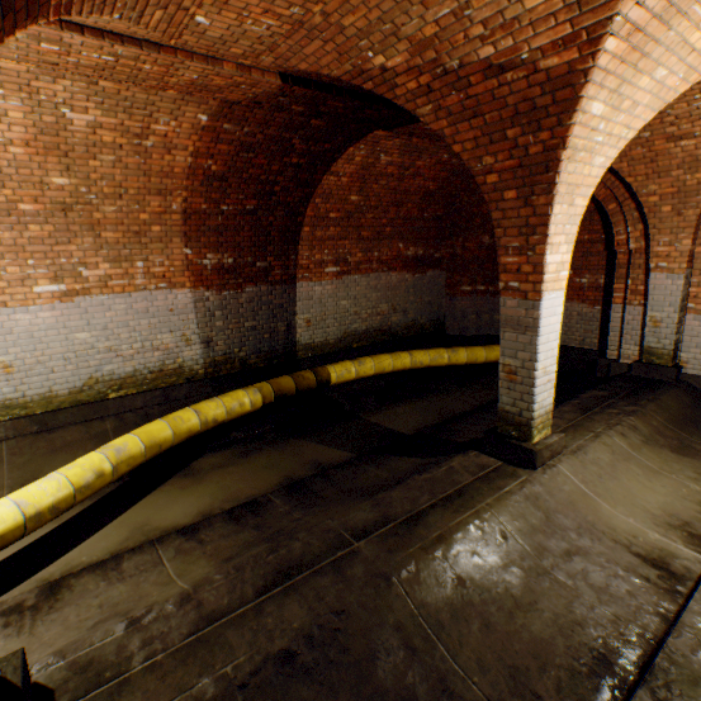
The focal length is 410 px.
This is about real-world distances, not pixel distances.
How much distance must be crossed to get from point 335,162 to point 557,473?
5.90 metres

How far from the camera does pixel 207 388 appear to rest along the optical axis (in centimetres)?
719

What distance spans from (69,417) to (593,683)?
6.67m

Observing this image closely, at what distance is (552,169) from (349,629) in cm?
402

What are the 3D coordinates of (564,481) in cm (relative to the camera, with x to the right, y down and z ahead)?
(223, 136, 444)

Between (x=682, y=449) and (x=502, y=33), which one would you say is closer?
(x=502, y=33)

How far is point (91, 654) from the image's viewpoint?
97.1 inches

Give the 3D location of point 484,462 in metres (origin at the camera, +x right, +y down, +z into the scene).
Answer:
(1.49, 1.24, 4.68)

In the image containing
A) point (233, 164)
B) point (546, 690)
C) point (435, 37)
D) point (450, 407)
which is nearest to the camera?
point (546, 690)

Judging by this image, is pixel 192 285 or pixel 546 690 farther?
pixel 192 285

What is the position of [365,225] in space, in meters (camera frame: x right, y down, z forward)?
(0.31, -2.74, 8.73)

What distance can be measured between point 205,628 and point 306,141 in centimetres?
638

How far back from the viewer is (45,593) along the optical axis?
3332 mm

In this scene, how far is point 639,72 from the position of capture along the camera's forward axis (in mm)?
3338

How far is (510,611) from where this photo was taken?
312cm

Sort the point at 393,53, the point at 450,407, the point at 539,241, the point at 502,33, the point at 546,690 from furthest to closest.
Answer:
the point at 450,407
the point at 539,241
the point at 393,53
the point at 502,33
the point at 546,690

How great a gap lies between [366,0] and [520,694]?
5010 millimetres

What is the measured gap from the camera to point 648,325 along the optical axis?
7.43m

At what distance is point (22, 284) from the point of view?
532 centimetres

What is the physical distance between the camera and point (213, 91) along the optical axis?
455 cm

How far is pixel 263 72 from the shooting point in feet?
14.1

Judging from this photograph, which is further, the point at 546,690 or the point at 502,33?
the point at 502,33

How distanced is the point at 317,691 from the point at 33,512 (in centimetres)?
306
